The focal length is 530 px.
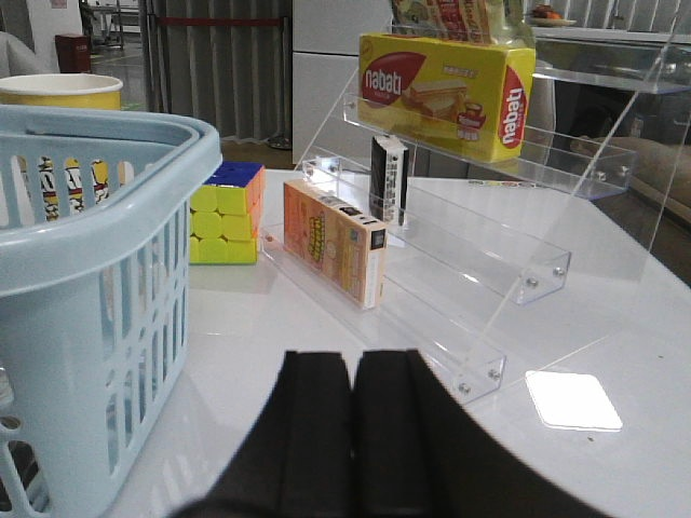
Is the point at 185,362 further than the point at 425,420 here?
Yes

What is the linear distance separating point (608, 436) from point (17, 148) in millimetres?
457

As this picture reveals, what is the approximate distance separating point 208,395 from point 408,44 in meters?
0.355

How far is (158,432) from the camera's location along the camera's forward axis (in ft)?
1.163

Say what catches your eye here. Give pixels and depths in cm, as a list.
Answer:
- orange box (334, 242): 51.0 cm
- nabati box (443, 81): 47.3 cm
- basket (96, 216): 20.2 cm

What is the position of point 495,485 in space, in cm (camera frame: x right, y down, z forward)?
(2.0, 3.2, 7.1)

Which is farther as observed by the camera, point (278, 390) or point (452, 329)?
point (452, 329)

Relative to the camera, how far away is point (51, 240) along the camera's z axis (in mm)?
186

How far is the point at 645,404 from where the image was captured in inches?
15.89

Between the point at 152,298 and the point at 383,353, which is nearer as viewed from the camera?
the point at 383,353

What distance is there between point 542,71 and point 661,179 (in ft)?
0.419

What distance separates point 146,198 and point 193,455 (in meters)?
0.189

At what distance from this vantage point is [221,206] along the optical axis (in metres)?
0.545

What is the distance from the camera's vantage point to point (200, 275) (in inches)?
21.81

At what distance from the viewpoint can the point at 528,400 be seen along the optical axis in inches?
15.75

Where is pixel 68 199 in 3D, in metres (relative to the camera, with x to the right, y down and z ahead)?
(-0.198, -0.034, 0.388)

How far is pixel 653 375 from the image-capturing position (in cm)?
43.7

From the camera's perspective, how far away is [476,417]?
1.251 feet
